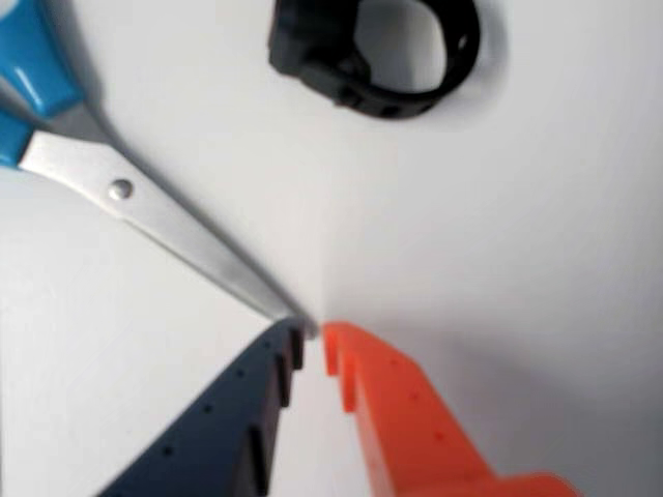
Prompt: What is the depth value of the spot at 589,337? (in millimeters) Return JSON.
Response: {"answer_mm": 209}

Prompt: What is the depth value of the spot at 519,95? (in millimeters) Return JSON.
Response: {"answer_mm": 202}

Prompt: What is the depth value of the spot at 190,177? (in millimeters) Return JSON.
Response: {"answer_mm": 191}

